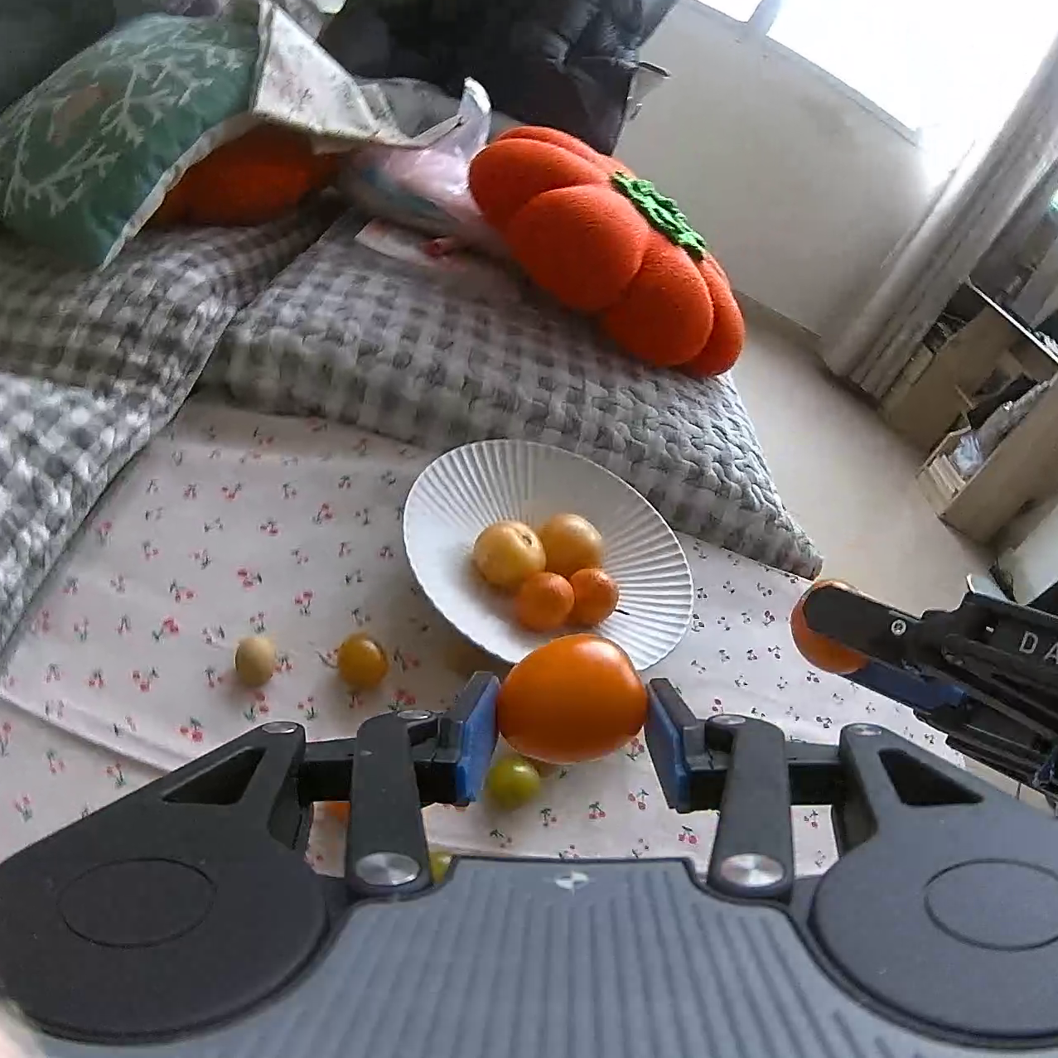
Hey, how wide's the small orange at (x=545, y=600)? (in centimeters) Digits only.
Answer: 3.7
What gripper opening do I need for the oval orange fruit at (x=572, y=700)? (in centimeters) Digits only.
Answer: 3.4
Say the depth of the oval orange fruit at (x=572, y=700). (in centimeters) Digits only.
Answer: 13.5
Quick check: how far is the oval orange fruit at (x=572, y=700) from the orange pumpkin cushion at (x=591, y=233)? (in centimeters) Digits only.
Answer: 48.8
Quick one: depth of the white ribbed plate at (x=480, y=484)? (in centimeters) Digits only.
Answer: 45.2
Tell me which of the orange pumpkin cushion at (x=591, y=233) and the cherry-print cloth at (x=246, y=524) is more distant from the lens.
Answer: orange pumpkin cushion
